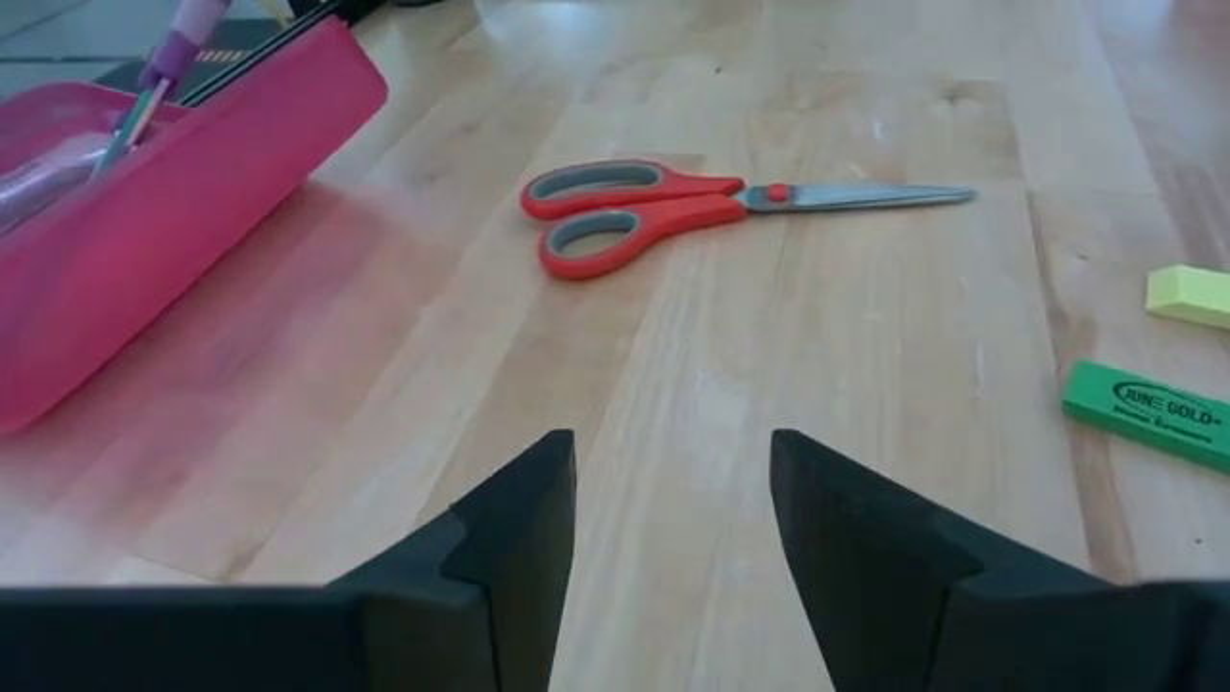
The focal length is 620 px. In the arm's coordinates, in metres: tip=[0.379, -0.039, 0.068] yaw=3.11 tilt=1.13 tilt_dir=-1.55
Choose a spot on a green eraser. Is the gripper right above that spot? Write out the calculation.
Green eraser: pixel (1121, 402)
Going straight down, the gripper lands at: (691, 622)
Offset right in the picture ≈ 0.129 m
Offset up in the picture ≈ 0.052 m
Picture right, in the arm's axes = (cos(yaw), sin(yaw)) = (cos(3.11), sin(3.11)) = (-1.000, 0.032)
Picture up, in the arm's axes = (-sin(yaw), cos(yaw)) = (-0.032, -1.000)
Move = offset right × picture right + offset up × picture up = 0.129 × (-1.000, 0.032) + 0.052 × (-0.032, -1.000) = (-0.131, -0.048) m
Target = tip + move = (0.379, -0.039) + (-0.131, -0.048) = (0.248, -0.087) m
Distance to move = √((-0.131)² + (-0.048)²) = 0.140 m
Lined up (within 0.02 m)? 0.140 ≥ 0.02, so no
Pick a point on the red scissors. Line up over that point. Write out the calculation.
Red scissors: pixel (629, 198)
Going straight down, the gripper lands at: (691, 622)
Offset right in the picture ≈ -0.013 m
Offset up in the picture ≈ 0.182 m
Picture right, in the arm's axes = (cos(yaw), sin(yaw)) = (cos(3.11), sin(3.11)) = (-1.000, 0.032)
Picture up, in the arm's axes = (-sin(yaw), cos(yaw)) = (-0.032, -1.000)
Move = offset right × picture right + offset up × picture up = -0.013 × (-1.000, 0.032) + 0.182 × (-0.032, -1.000) = (0.007, -0.182) m
Target = tip + move = (0.379, -0.039) + (0.007, -0.182) = (0.386, -0.221) m
Distance to move = √(0.007² + (-0.182)²) = 0.182 m
Lined up to begin with (within 0.02 m)? 0.182 ≥ 0.02, so no
